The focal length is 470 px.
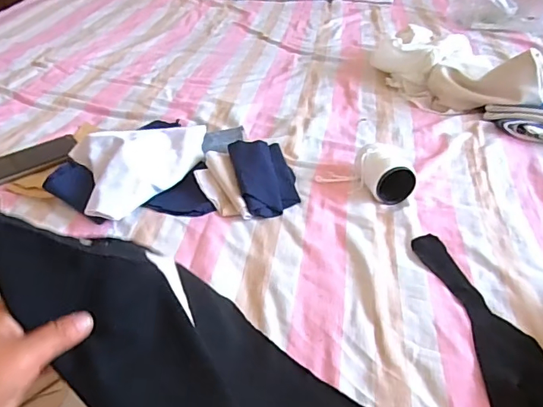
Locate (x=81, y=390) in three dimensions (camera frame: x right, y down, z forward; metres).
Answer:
(-0.144, 0.142, 0.355)

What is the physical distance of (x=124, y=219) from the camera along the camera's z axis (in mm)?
651

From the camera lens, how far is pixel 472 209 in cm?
70.2

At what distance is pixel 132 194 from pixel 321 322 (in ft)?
1.07

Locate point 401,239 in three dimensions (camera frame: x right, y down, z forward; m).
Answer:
(0.179, 0.050, 0.642)

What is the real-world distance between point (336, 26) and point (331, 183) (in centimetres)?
85.9

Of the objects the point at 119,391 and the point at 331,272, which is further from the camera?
the point at 331,272

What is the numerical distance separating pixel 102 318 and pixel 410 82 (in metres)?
0.86

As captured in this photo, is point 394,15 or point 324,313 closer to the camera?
point 324,313

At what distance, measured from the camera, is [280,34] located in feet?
4.39

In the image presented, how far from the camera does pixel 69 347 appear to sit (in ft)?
1.14

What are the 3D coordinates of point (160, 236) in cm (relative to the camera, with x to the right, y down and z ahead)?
(-15.0, 4.4, 63.1)

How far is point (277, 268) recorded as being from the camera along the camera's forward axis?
0.59 metres

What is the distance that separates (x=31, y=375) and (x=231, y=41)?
3.633 feet

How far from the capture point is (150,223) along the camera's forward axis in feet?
2.12

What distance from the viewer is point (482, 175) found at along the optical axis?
773 millimetres

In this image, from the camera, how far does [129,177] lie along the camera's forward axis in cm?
67.0

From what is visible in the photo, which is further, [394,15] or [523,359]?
[394,15]

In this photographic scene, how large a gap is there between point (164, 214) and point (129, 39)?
2.688 ft

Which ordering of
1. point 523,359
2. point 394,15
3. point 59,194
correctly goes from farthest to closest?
point 394,15, point 59,194, point 523,359

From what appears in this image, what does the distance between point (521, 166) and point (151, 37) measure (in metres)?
1.00

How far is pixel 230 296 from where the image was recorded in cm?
54.9

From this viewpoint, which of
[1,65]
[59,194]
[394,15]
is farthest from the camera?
[394,15]
